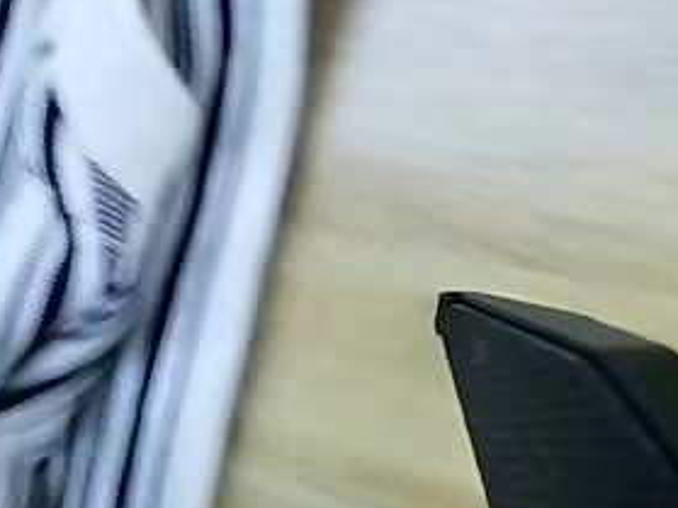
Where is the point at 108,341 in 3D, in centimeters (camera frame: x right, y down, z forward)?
(-3.6, 1.4, 11.3)

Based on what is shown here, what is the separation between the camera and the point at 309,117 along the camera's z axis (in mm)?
114

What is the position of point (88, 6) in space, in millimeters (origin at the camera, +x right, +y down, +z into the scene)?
(-37, -37, 105)

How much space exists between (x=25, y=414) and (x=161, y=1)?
6.7 cm

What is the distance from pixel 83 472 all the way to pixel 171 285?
0.037 meters

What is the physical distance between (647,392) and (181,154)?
0.229 ft

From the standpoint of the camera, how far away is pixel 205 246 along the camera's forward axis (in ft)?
0.381

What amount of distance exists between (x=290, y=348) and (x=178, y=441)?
2.5cm

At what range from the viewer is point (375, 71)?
4.42 inches

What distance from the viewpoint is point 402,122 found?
0.113 meters

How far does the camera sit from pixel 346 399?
0.119 m

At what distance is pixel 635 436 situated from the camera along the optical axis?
0.219ft

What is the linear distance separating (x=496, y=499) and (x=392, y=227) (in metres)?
0.040

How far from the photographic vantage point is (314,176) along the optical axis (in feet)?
0.377

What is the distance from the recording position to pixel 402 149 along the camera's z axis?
113 millimetres

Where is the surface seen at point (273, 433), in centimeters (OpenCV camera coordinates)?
(-1.1, 3.0, 12.1)

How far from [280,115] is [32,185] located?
39 mm

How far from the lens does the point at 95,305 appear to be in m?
0.107
